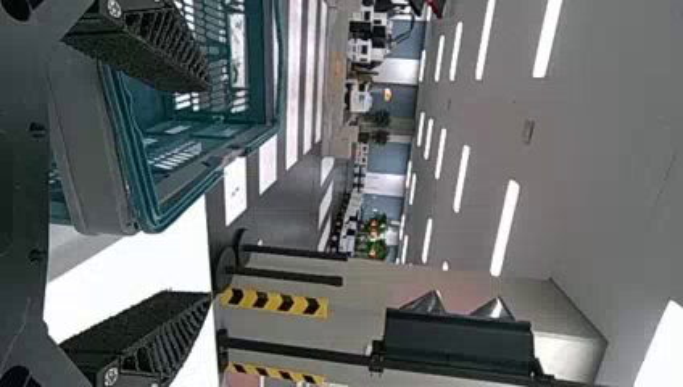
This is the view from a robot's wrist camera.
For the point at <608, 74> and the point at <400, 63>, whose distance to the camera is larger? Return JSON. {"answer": "point at <400, 63>"}
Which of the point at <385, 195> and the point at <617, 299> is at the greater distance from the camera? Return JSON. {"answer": "point at <385, 195>"}
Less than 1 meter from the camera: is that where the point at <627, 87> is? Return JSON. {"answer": false}
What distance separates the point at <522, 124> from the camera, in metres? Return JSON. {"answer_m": 4.00}
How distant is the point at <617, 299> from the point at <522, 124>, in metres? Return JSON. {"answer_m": 2.30}
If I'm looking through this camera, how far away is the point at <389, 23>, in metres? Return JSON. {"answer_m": 9.33}
